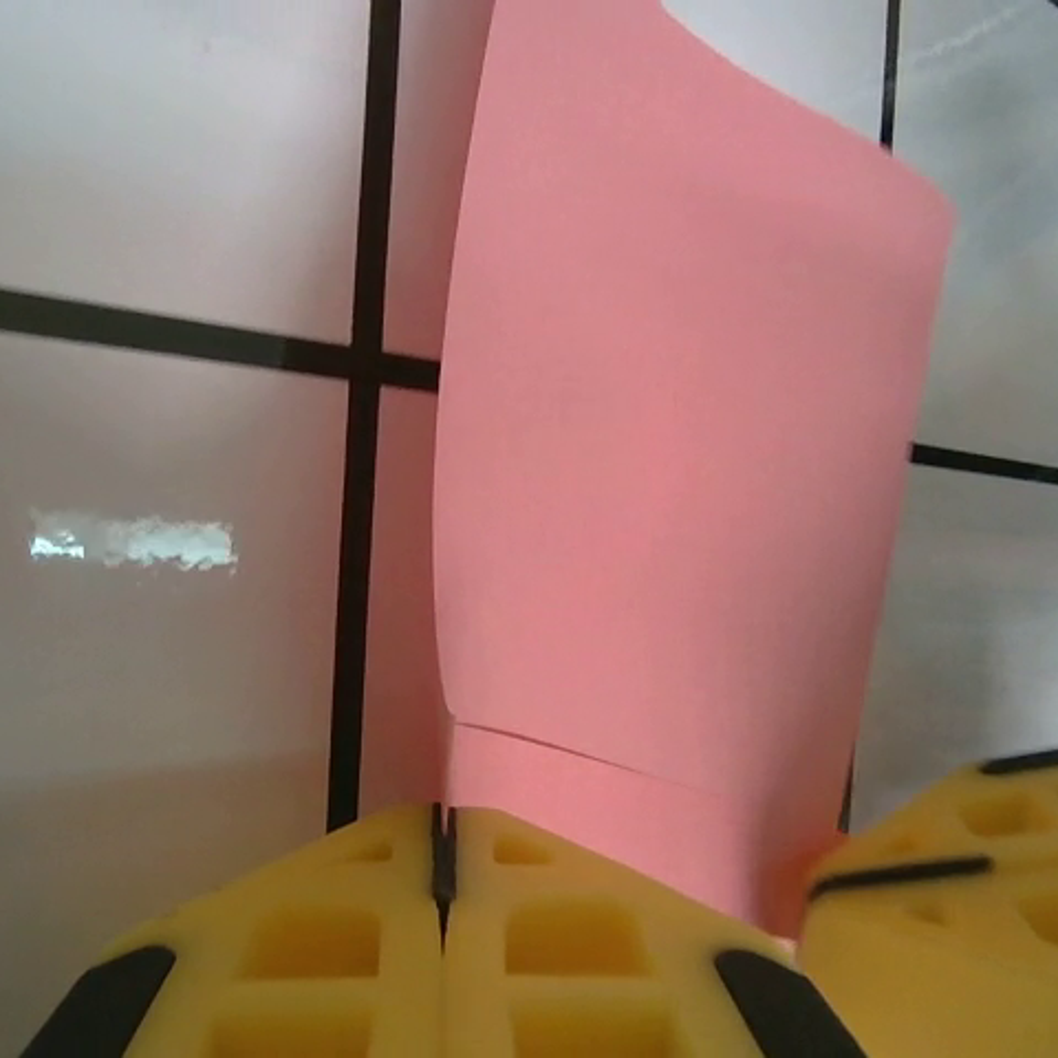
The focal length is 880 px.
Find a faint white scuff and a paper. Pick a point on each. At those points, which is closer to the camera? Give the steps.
Faint white scuff: at (67, 534), depth ~ 8.2 cm
Paper: at (697, 274), depth ~ 12.4 cm
Depths: 8.2 < 12.4
Closer to the camera: faint white scuff
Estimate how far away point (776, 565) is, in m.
0.14
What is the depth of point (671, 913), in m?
0.07
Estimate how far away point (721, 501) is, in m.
0.13
